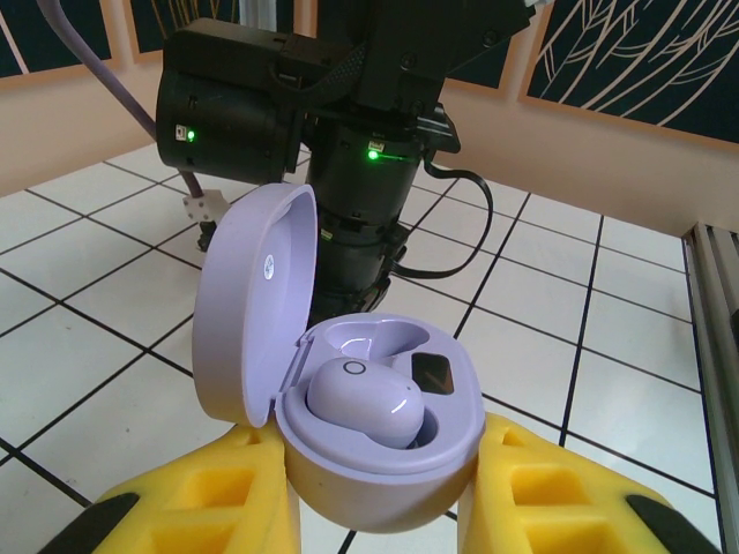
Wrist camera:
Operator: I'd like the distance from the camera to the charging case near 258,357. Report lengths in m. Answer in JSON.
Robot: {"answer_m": 0.090}
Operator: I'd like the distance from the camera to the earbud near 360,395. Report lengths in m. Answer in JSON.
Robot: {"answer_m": 0.077}
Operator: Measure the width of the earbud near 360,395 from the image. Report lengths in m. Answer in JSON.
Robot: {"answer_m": 0.013}
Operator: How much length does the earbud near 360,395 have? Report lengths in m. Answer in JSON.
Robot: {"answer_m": 0.021}
